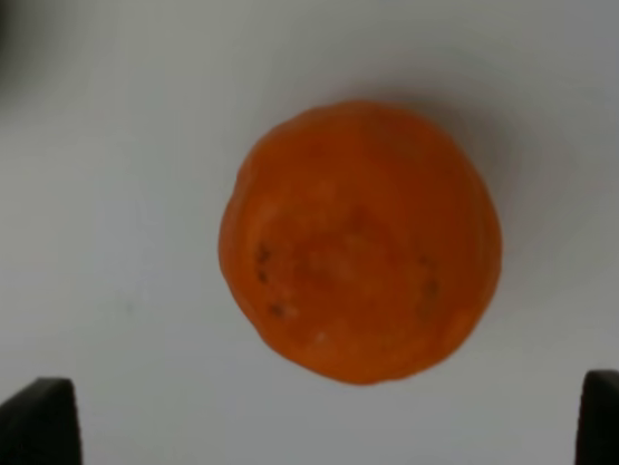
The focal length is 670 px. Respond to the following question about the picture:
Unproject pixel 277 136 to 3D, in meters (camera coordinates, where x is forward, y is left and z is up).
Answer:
(0.184, 0.009, 0.026)

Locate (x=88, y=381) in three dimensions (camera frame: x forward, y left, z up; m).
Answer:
(0.254, 0.083, -0.056)

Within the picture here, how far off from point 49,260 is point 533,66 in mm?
171

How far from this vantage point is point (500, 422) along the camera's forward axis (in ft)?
0.768

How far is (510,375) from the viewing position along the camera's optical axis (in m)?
0.227

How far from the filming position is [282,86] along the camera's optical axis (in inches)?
8.15

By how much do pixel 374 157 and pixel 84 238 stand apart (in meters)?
0.114

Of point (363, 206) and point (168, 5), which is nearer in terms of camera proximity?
point (363, 206)

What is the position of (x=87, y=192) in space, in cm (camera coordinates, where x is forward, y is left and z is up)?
(22.7, 7.5, 1.4)

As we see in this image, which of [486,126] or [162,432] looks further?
[162,432]

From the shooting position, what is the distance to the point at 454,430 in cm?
23.9

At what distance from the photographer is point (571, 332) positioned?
0.219m

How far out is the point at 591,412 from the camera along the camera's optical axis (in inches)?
4.47

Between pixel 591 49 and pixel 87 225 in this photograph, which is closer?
pixel 591 49

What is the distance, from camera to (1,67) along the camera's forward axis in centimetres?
21.7

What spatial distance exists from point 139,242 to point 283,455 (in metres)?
0.096

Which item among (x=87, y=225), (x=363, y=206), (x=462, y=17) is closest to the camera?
(x=363, y=206)

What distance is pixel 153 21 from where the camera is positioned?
20.7 cm

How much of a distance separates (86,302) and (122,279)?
0.67 inches

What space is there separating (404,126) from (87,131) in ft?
0.342

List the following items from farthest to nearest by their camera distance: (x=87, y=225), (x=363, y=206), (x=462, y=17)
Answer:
1. (x=87, y=225)
2. (x=462, y=17)
3. (x=363, y=206)

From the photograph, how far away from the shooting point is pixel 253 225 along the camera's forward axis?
177 millimetres

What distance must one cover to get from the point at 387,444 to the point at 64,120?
0.158 metres
